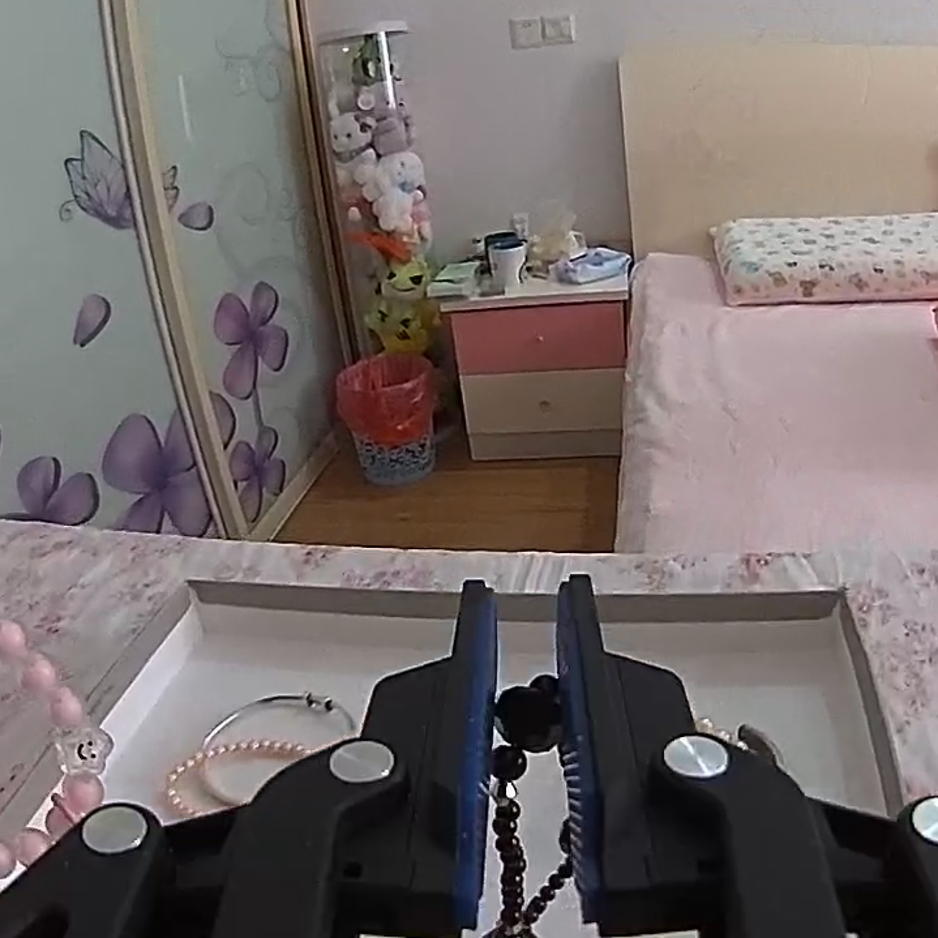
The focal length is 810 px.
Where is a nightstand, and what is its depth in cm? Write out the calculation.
Location: (539, 358)
Opposite edges: (533, 278), (540, 456)
Size in the image = sqrt((540 - 533)^2 + (456 - 278)^2) = 178 px
Real size: about 46.8 cm
Distance from the camera = focal length * real size / size in the image = 810 * 46.8 / 178 = 213.0 cm
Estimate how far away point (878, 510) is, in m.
0.980
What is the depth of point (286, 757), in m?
0.309
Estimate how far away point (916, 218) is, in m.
1.906
